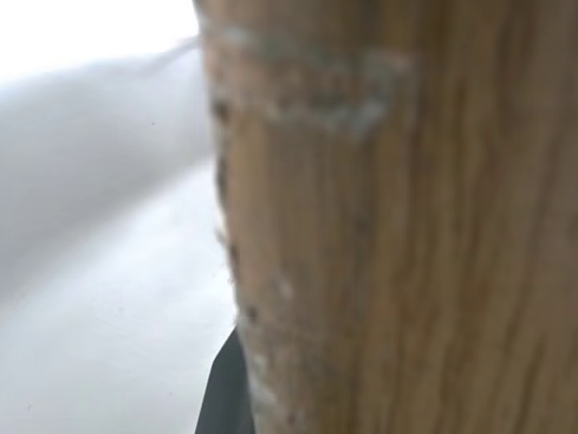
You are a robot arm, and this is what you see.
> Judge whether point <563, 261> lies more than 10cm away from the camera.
No
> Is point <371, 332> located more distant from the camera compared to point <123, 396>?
No
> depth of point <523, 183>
4.2cm
